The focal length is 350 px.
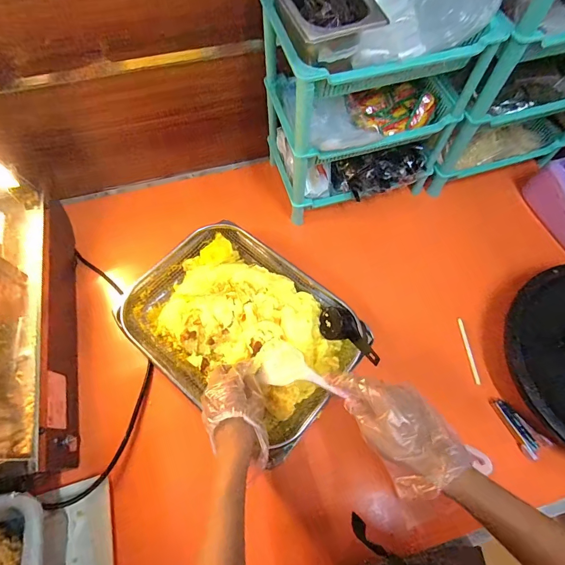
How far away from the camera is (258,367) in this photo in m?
0.560

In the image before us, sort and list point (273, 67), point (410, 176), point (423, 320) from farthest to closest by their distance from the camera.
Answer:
1. point (423, 320)
2. point (410, 176)
3. point (273, 67)

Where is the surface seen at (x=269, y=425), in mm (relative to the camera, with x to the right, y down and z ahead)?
(-20, 224, 553)

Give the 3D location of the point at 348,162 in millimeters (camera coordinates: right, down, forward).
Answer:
(130, -234, 695)

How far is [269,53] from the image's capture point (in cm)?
58.8

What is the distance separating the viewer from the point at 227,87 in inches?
28.57

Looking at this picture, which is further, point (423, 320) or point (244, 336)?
point (423, 320)

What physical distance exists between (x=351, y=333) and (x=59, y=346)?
0.461 meters

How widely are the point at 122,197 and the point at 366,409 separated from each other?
689 millimetres

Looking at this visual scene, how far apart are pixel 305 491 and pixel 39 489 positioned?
1.317 ft

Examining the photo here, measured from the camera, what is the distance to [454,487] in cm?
36.4

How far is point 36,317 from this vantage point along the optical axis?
52.7cm

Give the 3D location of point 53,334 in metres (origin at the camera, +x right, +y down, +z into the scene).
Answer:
(-0.356, 0.080, 0.553)

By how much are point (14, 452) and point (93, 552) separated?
19.0 centimetres

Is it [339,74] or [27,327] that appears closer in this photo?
[339,74]

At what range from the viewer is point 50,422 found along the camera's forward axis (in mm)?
492

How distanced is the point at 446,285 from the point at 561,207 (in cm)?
29.6

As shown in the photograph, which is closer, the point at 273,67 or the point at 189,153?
the point at 273,67

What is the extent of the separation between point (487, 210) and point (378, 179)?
0.328 meters

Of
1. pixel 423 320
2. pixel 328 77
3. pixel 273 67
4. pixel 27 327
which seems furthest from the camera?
pixel 423 320

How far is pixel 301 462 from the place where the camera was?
55.6 cm

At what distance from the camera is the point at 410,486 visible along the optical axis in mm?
373

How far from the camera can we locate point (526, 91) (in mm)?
640
